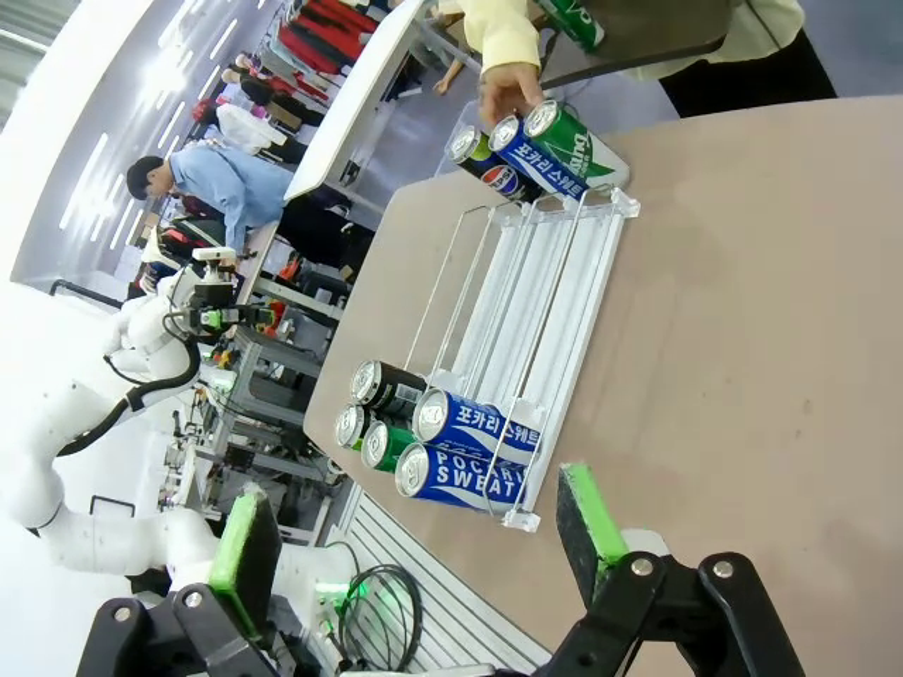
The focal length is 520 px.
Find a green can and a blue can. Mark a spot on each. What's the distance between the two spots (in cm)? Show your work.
Green can: at (387, 443), depth ≈ 52.3 cm
Blue can: at (510, 141), depth ≈ 55.5 cm
Difference in the image plane ≈ 36.0 cm
Depth difference = 55.5 - 52.3 = 3.2 cm
Straight-line distance = √(difference in the image plane² + depth difference²) = √(36.0² + 3.2²) = 36.1 cm
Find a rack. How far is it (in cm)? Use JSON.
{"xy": [534, 303], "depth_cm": 62.0}
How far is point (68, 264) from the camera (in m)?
3.667
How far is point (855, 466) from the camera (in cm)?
28.4
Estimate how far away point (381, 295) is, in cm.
99.1
